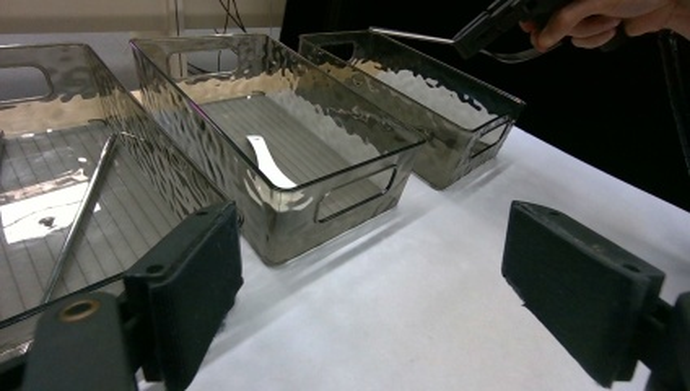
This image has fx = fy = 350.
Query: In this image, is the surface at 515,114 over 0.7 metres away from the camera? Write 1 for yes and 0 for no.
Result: 0
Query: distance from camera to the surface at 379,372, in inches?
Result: Approximately 8.5 inches.
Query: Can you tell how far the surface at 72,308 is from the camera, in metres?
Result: Approximately 0.061 metres.
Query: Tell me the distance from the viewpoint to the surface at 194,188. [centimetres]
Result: Approximately 22.4 centimetres.
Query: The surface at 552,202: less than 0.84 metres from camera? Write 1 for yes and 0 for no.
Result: 1
